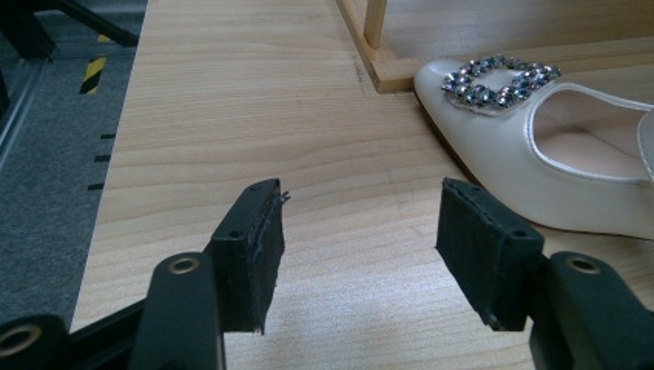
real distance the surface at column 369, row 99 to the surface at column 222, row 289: 17 cm
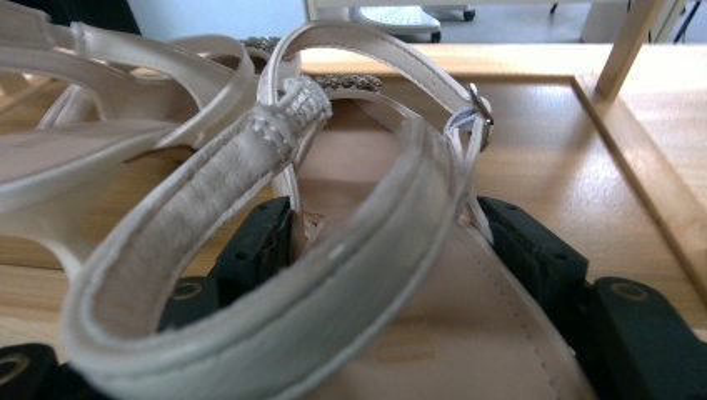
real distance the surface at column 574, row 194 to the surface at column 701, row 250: 5 cm
